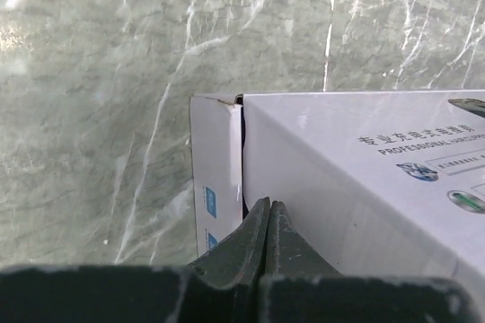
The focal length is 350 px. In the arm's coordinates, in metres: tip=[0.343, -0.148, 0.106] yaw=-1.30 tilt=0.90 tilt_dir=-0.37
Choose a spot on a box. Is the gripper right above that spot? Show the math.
Box: pixel (447, 184)
Where the gripper would land: (226, 187)
Gap right in the picture: about 0.048 m
Gap up in the picture: about 0.014 m
Picture right, in the arm's axes = (cos(yaw), sin(yaw)) = (cos(-1.30), sin(-1.30)) = (0.267, -0.964)
Picture up, in the arm's axes = (-sin(yaw), cos(yaw)) = (0.964, 0.267)
Move = gap right * picture right + gap up * picture up = 0.048 * (0.267, -0.964) + 0.014 * (0.964, 0.267) = (0.026, -0.043) m
Target = tip + move = (0.343, -0.148) + (0.026, -0.043) = (0.369, -0.191) m
Length of the move = sqrt(0.026^2 + (-0.043)^2) = 0.050 m
Lined up (within 0.02 m)? 0.050 >= 0.02, so no
